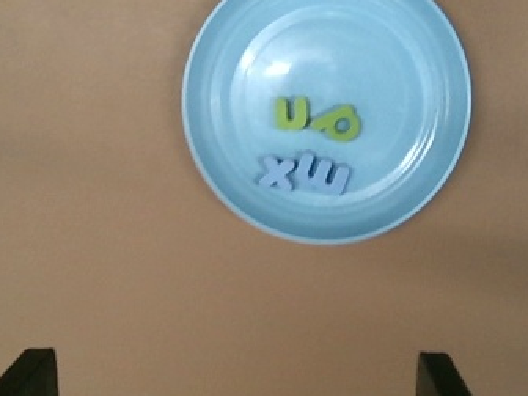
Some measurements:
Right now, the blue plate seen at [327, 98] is 30cm from the gripper tips.
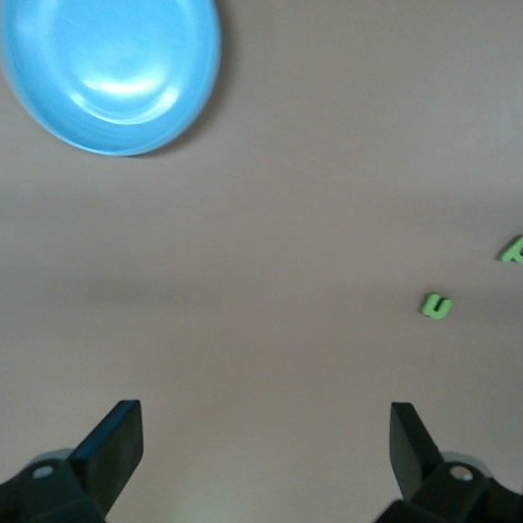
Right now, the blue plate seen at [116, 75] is 37cm from the gripper tips.
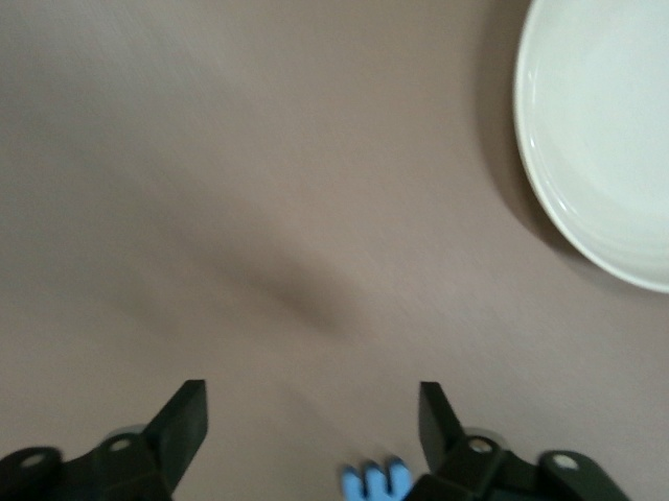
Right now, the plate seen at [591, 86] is 21cm from the gripper tips.
